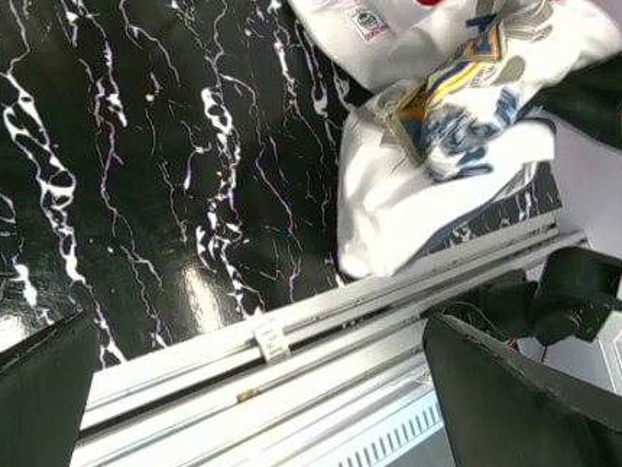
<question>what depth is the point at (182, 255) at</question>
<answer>44.2 centimetres.</answer>
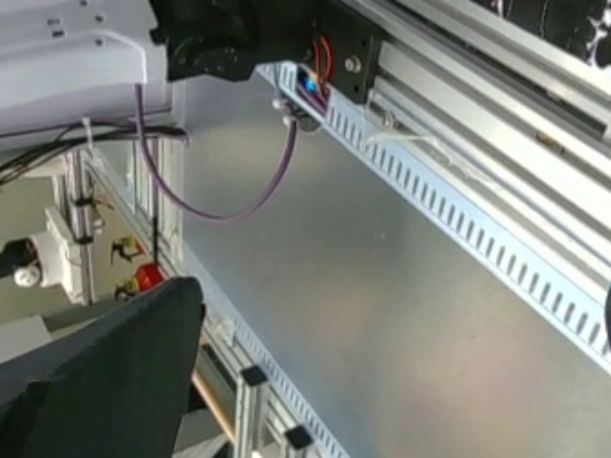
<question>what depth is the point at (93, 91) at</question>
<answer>90.4 centimetres.</answer>
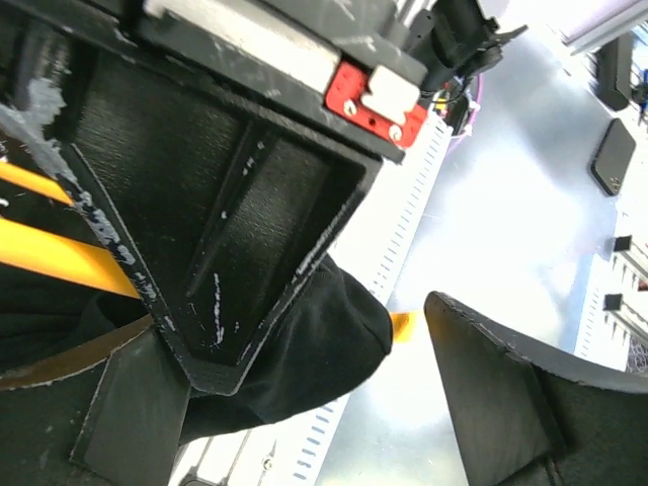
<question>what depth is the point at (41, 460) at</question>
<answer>6.2 centimetres.</answer>
